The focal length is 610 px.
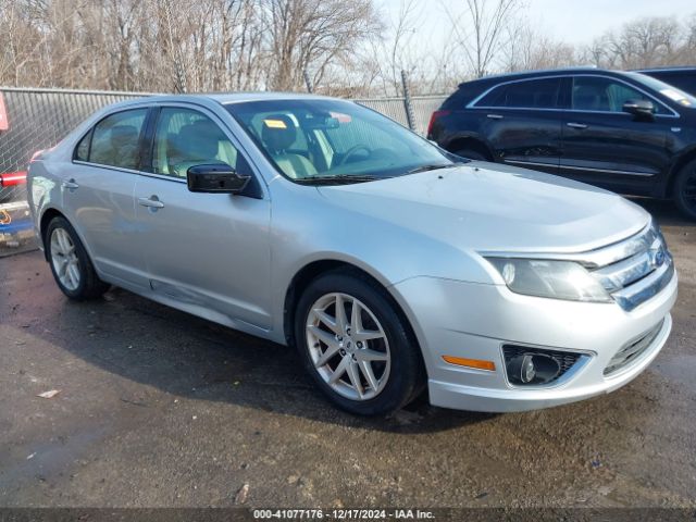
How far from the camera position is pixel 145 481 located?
2.64 m

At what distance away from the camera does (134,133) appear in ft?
14.0

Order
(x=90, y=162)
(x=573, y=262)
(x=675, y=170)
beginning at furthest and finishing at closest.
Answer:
(x=675, y=170)
(x=90, y=162)
(x=573, y=262)

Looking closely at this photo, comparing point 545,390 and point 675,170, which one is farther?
point 675,170

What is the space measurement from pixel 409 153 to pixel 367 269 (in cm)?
143

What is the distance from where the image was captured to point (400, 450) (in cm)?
279

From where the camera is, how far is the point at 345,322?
303cm

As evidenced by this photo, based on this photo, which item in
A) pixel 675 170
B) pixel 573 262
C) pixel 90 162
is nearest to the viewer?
pixel 573 262

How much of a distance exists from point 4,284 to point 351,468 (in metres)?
4.40

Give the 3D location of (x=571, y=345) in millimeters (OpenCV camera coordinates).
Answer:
(927, 350, 2531)

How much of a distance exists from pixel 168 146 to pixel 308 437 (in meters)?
2.16

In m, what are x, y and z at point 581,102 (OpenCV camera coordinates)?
(2.86, -1.94, 7.48)

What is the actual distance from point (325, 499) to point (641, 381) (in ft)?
6.36

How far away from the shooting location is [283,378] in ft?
11.7

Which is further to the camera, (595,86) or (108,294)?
(595,86)

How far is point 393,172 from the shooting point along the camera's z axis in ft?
11.7

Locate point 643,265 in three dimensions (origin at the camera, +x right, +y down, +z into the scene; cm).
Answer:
(140, 2, 288)

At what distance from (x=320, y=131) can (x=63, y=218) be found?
2397mm

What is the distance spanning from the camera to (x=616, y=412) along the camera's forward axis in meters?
3.04

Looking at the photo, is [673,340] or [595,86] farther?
[595,86]

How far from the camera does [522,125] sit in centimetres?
778

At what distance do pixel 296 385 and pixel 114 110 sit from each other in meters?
2.59

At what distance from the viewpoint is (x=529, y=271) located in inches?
101
